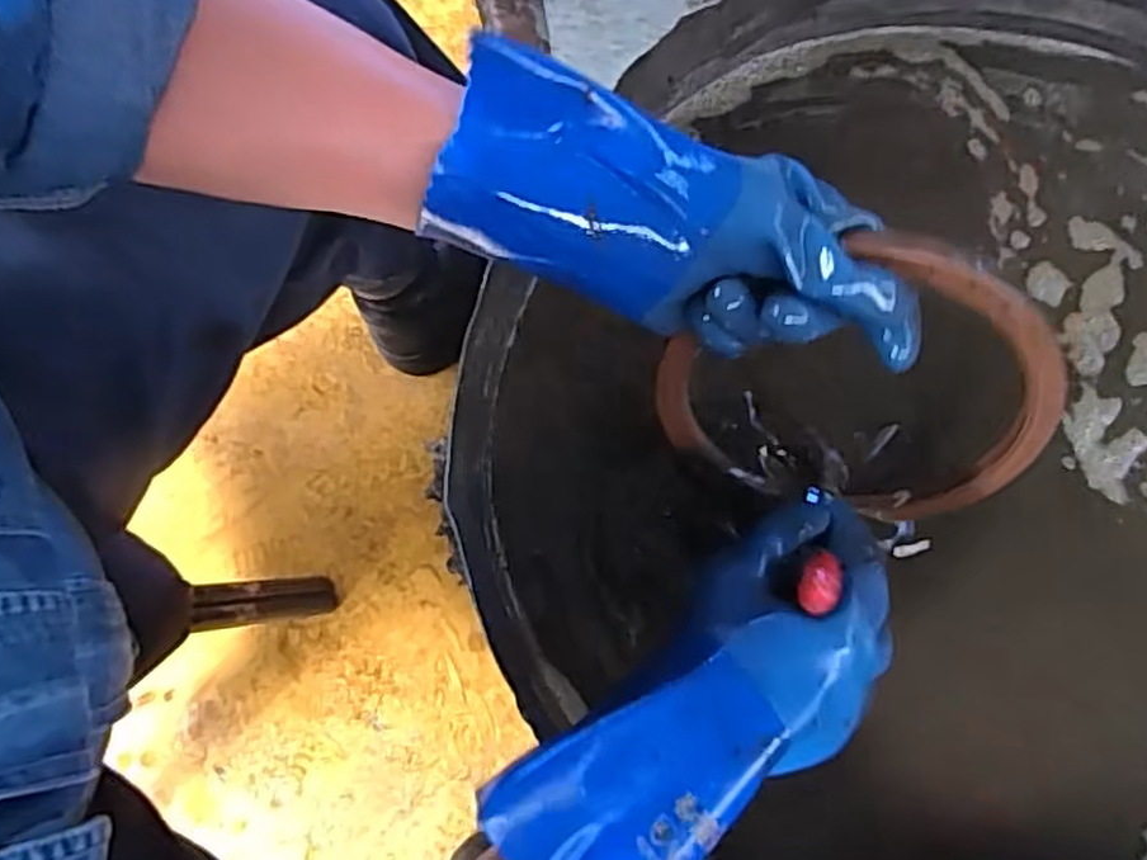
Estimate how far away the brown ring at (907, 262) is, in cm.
42.0
